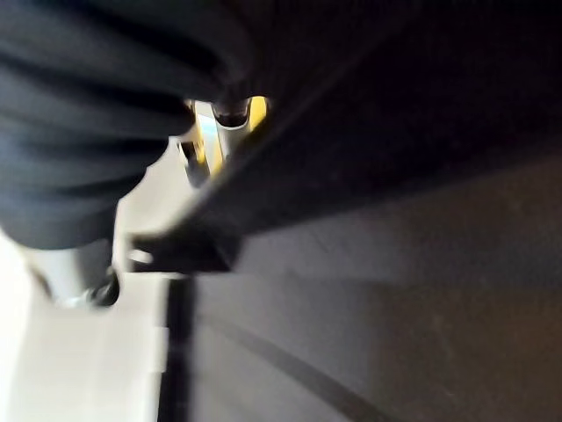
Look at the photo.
1. Distance of the spot at x=344, y=217 from the lens (inches)?
3.8 inches
2. So how far away from us is the spot at x=471, y=95 in this picture (inches)?
2.9 inches
3. Depth to the spot at x=443, y=233, please. Answer in inches.
3.1 inches
4. Depth reading at the spot at x=344, y=113 (inches)?
3.2 inches
5. What is the depth value of the spot at x=106, y=37 (inches)?
2.9 inches
